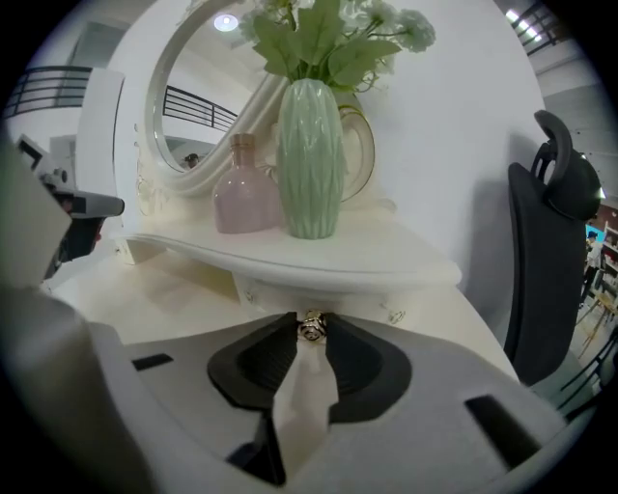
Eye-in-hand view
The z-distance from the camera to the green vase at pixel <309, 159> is 90 millimetres.
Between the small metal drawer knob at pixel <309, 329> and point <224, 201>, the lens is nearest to the small metal drawer knob at pixel <309, 329>.
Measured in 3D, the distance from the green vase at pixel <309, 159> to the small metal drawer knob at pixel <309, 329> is 121 millimetres.
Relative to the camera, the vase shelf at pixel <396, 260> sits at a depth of 86 millimetres.
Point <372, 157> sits 158 millimetres from the camera.
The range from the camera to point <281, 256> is 93 millimetres.
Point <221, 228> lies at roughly 143 millimetres from the camera.
